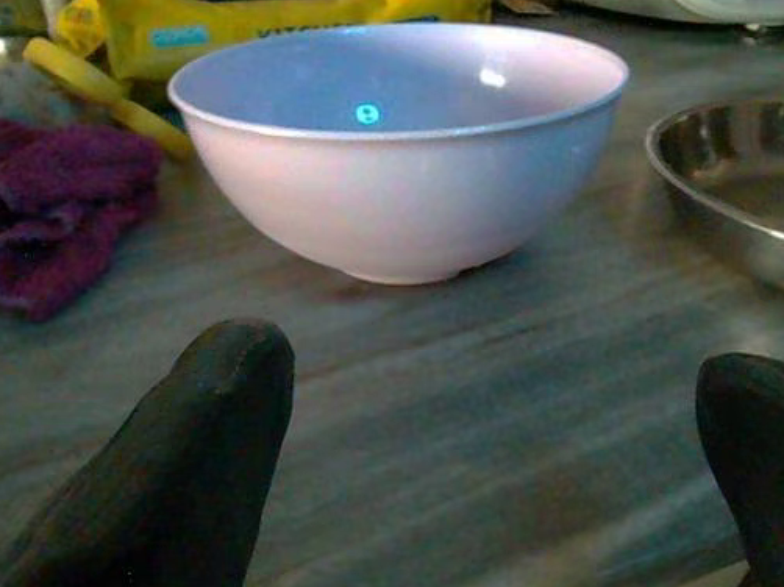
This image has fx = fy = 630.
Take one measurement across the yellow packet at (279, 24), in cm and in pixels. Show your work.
Real size ≈ 25.2 cm
Opposite edges: (58, 31), (487, 19)
Apparent size = √((487 − 58)² + (31 − 19)²) = 429 px
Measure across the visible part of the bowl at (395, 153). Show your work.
Real size ≈ 10.8 cm
Opposite edges: (199, 153), (600, 153)
Apparent size = 600 − 199 = 401 px
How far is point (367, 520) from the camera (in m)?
0.132
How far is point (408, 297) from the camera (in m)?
0.199
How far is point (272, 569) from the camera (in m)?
0.123
